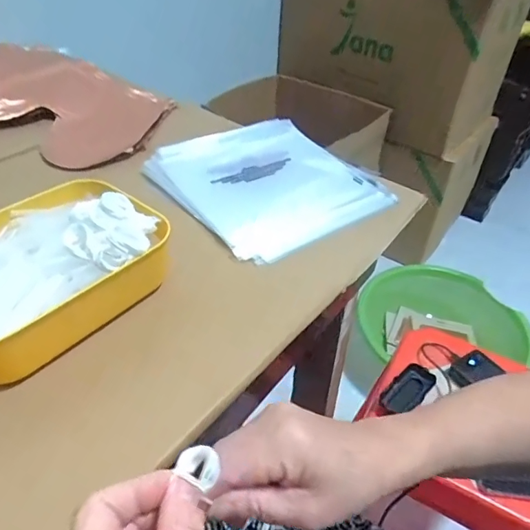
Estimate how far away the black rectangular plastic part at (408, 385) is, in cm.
75.4
